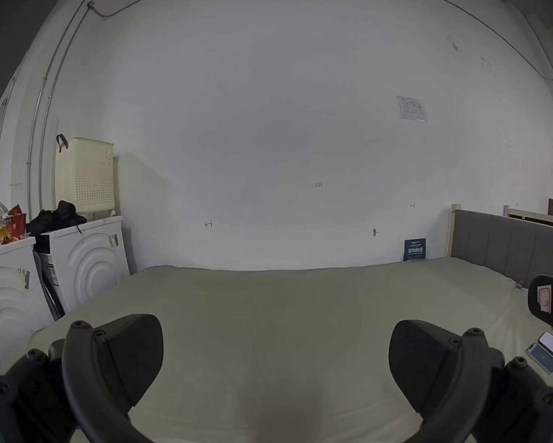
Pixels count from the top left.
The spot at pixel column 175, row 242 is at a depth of 117.6 centimeters.
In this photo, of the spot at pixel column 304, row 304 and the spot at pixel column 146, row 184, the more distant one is the spot at pixel column 146, row 184.
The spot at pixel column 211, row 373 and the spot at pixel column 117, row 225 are 109.6 centimeters apart.
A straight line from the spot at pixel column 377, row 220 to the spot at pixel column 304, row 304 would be 68.9 centimeters long.
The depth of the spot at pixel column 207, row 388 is 33.8 centimeters.
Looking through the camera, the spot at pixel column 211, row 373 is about 38.8 centimeters away.
